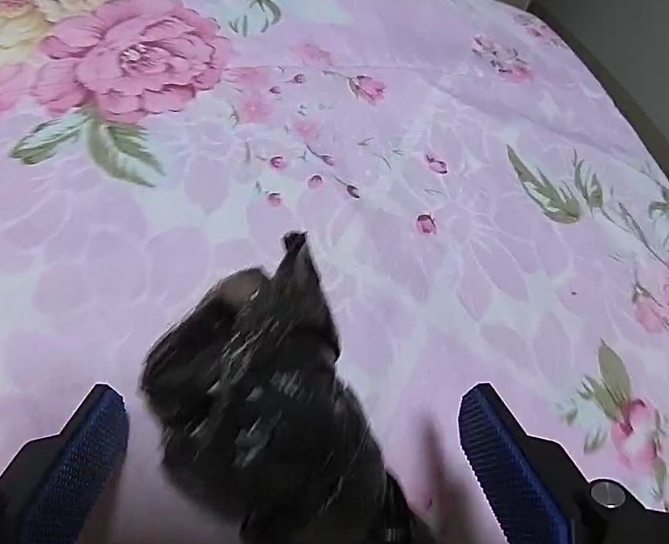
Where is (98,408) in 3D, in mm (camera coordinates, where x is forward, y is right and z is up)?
(97, -51, -30)

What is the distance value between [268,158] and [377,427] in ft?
0.322

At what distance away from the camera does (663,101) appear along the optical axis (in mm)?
1652

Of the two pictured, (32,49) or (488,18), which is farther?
(488,18)

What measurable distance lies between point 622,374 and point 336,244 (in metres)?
0.124

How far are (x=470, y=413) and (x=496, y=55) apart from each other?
9.16 inches

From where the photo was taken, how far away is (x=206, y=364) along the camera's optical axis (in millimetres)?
96

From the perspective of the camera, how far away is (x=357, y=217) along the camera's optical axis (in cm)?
17.0

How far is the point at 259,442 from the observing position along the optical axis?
3.33 inches

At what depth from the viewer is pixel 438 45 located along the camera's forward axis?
24.8 centimetres

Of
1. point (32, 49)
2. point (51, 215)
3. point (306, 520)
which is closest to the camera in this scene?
point (306, 520)

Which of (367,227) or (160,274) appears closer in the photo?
(160,274)

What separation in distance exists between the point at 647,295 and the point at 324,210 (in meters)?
0.154

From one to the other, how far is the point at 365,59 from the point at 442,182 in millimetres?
74

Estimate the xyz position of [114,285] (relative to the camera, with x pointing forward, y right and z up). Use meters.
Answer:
(0.132, -0.062, -0.004)

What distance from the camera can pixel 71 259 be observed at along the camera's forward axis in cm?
13.2

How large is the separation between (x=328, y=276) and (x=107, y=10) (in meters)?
0.157

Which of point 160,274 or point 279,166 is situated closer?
point 160,274

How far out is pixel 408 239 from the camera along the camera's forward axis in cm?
17.2

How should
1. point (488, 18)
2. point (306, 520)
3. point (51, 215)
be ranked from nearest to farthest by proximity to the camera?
point (306, 520) < point (51, 215) < point (488, 18)

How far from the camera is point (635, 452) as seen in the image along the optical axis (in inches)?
6.09

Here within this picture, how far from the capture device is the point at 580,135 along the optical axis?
248mm

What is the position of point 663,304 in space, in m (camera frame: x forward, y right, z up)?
(0.197, 0.155, -0.016)
